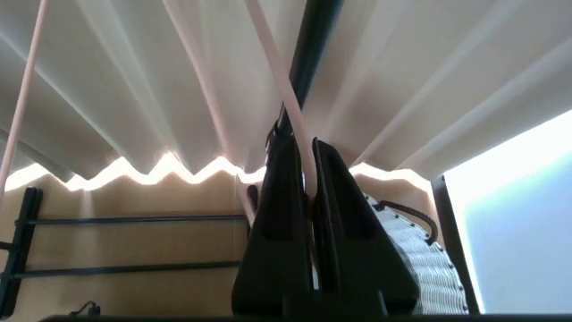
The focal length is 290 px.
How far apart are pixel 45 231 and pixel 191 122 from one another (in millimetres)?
601

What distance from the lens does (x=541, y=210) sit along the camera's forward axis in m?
0.787

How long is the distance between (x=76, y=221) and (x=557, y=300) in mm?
1406

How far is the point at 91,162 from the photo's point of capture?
34.05 inches

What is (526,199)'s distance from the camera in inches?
32.35

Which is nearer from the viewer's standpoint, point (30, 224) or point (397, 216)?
point (397, 216)

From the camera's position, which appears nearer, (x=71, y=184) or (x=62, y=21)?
(x=62, y=21)

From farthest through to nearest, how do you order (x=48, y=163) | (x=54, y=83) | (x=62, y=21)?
(x=48, y=163)
(x=54, y=83)
(x=62, y=21)

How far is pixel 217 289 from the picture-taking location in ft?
3.024

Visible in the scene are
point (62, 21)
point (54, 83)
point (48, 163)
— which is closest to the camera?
point (62, 21)

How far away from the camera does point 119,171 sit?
0.969 metres

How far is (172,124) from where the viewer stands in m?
0.762

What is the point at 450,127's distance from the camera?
0.853m

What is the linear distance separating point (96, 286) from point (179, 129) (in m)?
0.548

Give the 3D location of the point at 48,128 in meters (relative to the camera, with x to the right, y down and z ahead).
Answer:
(-0.540, -0.079, 0.657)

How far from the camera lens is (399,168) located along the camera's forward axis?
1158mm

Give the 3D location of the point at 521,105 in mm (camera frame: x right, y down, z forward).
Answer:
(595, -145, 722)

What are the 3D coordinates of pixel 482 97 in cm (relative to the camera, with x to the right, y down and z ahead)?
(50.8, -16.7, 74.1)

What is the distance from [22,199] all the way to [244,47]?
90.0 cm

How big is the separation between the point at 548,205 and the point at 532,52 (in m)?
0.427

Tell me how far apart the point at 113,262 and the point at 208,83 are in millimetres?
667

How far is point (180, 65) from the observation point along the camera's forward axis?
1.796ft

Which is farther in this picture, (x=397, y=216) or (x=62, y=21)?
(x=397, y=216)
